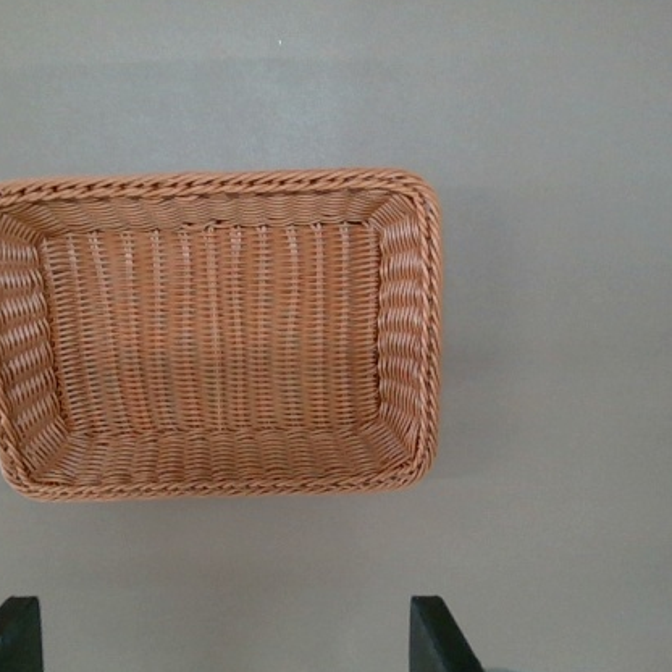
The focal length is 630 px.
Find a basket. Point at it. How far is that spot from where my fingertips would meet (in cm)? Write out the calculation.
Where the fingertips would meet: pixel (227, 610), depth ~ 16.4 cm
Basket: pixel (194, 333), depth ~ 51.7 cm
Forward = object depth - fingertip depth = 51.7 - 16.4 = 35.3 cm
Right of the fingertips ~ -4.9 cm
Down from the fingertips ~ -9.5 cm
Distance = sqrt(forward**2 + right**2 + down**2) = sqrt(35.3**2 + (-4.9)**2 + (-9.5)**2) = 36.9 cm
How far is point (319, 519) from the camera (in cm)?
55.8
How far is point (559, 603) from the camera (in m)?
0.58
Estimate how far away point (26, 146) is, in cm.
48.6
